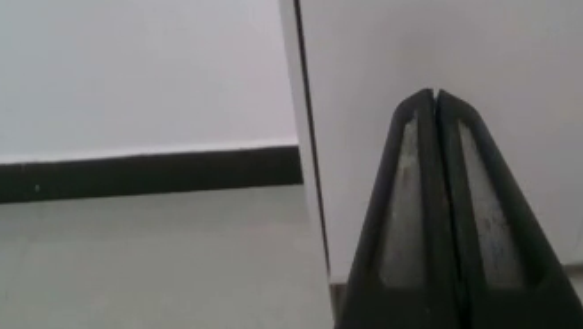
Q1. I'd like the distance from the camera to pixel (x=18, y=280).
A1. Close to 0.698 m.

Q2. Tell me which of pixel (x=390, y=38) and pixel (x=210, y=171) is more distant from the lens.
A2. Pixel (x=210, y=171) sits farther back.

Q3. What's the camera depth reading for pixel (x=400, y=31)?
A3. Estimated at 0.311 m.

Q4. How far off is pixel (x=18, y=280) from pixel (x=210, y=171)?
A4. Approximately 0.232 m.

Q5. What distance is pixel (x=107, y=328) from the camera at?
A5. 0.643 m.

